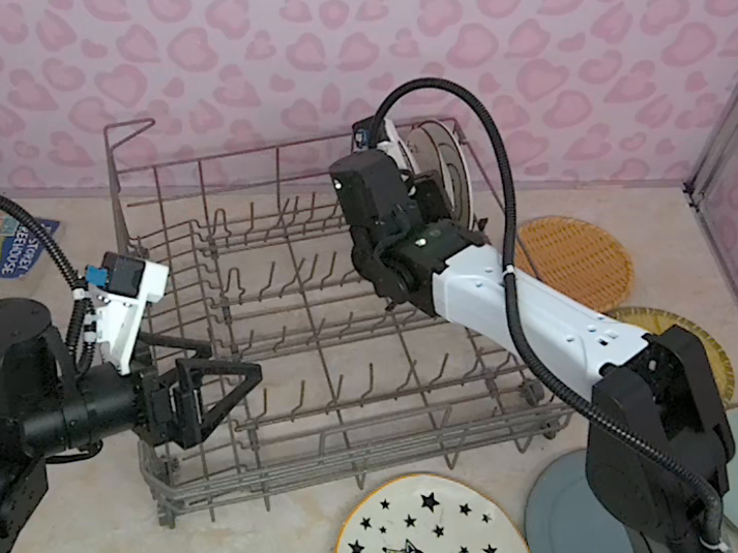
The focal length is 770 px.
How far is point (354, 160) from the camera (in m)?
0.758
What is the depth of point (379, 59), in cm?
108.7
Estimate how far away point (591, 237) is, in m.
1.151
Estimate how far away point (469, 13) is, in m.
1.037
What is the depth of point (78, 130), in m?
1.174
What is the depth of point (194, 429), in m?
0.586
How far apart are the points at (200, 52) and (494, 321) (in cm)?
62.3
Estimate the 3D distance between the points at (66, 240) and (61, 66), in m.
0.257
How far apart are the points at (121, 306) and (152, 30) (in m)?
0.562
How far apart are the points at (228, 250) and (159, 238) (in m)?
0.101
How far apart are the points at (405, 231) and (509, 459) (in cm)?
37.3
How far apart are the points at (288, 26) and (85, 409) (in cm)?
64.7
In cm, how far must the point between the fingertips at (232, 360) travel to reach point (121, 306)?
11.7
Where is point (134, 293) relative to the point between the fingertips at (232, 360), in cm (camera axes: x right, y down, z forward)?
-7.2, -6.2, -6.9
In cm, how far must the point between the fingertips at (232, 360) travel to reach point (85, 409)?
14.0
